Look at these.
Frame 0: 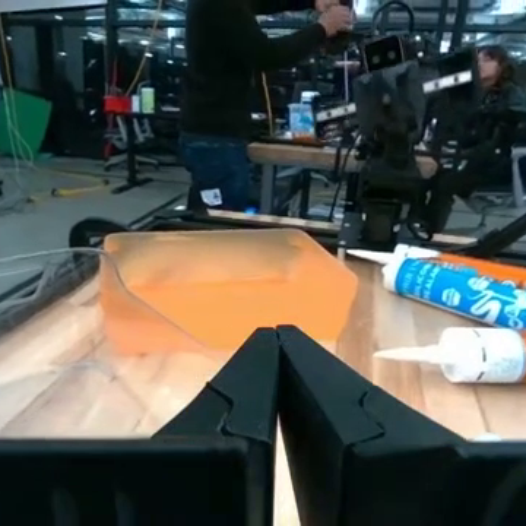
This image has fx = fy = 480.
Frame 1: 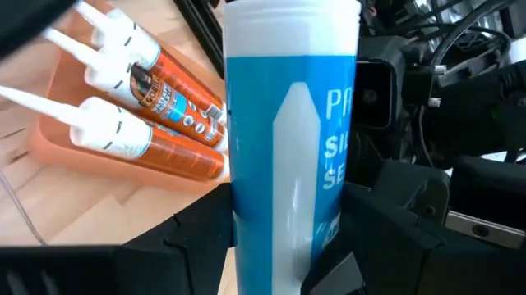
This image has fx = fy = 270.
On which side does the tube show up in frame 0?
Right.
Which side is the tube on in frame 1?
Left.
